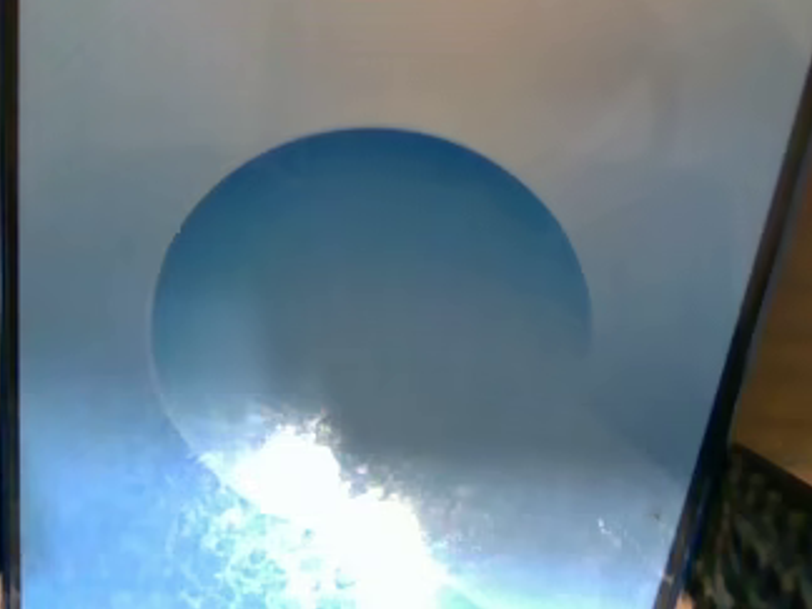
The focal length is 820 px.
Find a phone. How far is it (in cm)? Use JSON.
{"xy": [422, 36], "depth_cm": 7.7}
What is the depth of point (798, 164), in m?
0.082
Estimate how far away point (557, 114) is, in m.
0.079
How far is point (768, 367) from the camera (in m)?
0.091
